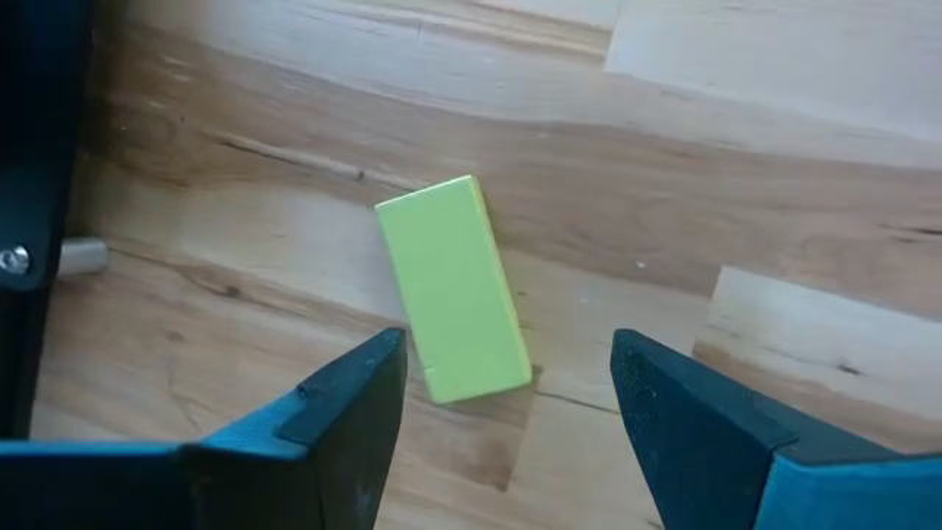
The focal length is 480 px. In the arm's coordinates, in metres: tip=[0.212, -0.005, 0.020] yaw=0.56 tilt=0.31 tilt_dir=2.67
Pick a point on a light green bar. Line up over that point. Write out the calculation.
Light green bar: pixel (452, 289)
Where the gripper would land: (526, 326)
Error right in the picture ≈ -0.020 m
Error up in the picture ≈ 0.011 m
Picture right, in the arm's axes = (cos(yaw), sin(yaw)) = (cos(0.56), sin(0.56)) = (0.847, 0.531)
Picture up, in the arm's axes = (-sin(yaw), cos(yaw)) = (-0.531, 0.847)
Move = error right × picture right + error up × picture up = -0.020 × (0.847, 0.531) + 0.011 × (-0.531, 0.847) = (-0.023, -0.001) m
Target = tip + move = (0.212, -0.005) + (-0.023, -0.001) = (0.189, -0.006) m
Distance to move = √((-0.023)² + (-0.001)²) = 0.023 m
Lined up before moving (within 0.02 m)? 0.023 ≥ 0.02, so no
